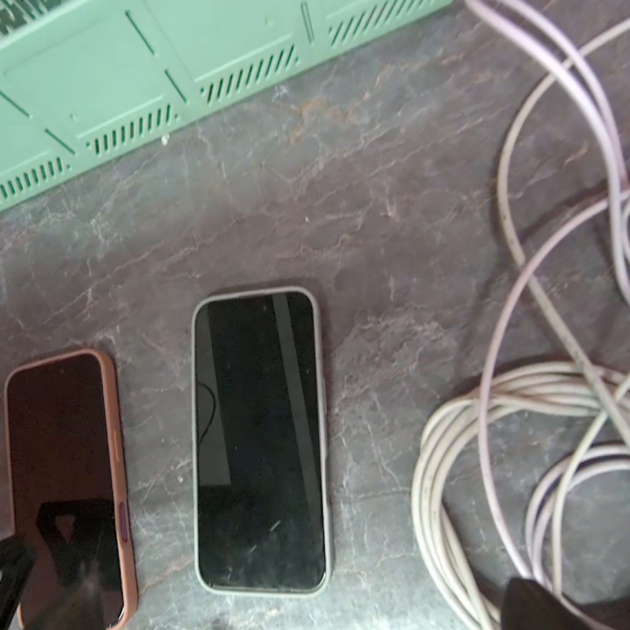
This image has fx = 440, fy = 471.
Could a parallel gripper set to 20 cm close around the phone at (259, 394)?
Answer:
Yep
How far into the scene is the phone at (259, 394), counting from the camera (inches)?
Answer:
9.4
